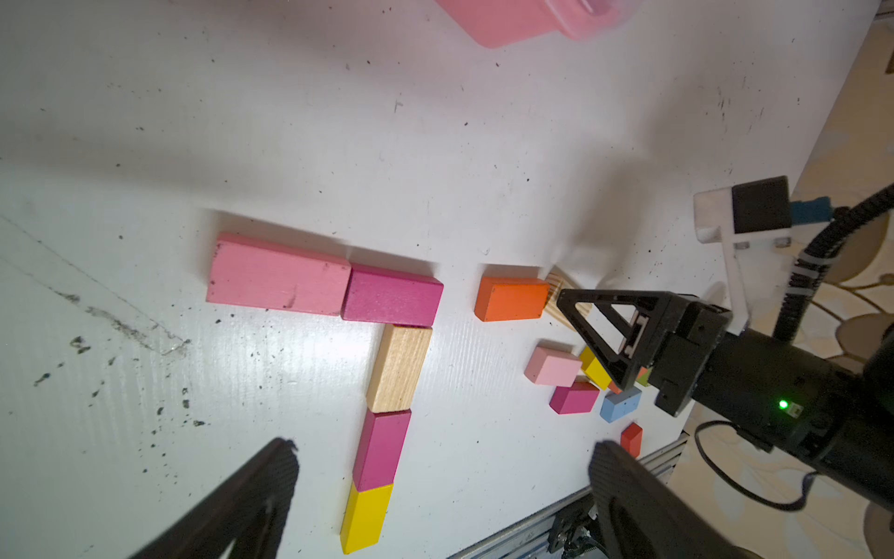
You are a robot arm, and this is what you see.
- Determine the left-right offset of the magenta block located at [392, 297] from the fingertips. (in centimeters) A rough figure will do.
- Left 3 cm
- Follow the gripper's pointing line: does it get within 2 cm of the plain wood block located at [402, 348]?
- No
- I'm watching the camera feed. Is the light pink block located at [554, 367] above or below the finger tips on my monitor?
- Above
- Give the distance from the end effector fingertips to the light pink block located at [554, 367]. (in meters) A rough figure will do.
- 0.23 m
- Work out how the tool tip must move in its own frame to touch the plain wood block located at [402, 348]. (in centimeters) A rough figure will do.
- Left 3 cm, then down 4 cm, then forward 10 cm
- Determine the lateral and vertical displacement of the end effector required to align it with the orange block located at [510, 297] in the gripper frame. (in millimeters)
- Right 49 mm, then down 31 mm
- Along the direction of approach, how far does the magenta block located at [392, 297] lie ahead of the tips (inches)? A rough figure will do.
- 4 in
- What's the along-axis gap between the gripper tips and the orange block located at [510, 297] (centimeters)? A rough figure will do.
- 14 cm
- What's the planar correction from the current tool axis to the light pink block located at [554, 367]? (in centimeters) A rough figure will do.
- Right 10 cm, then down 12 cm
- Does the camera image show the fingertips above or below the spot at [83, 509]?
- Above
